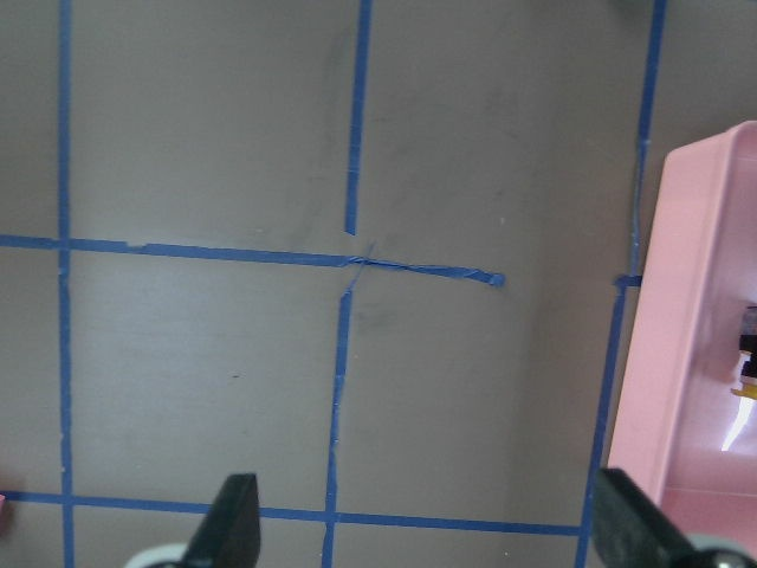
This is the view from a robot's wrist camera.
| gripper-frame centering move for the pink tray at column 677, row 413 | Right by 196 mm; down by 56 mm |
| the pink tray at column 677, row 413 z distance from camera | 387 mm |
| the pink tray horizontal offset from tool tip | Right by 196 mm |
